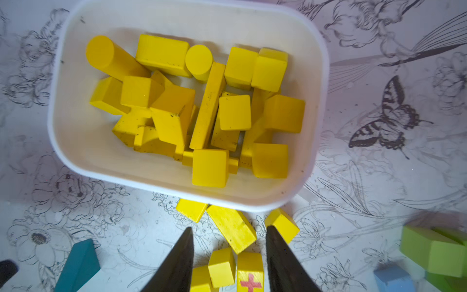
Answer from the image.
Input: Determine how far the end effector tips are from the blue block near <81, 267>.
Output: About 23.0 cm.
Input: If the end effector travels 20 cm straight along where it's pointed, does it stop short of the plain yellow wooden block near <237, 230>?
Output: No.
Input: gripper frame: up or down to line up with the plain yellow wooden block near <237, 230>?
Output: Down.
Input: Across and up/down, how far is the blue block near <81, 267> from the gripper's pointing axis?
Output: 18.2 cm left; 13.0 cm down.
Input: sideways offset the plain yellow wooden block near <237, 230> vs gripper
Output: 0.9 cm right.
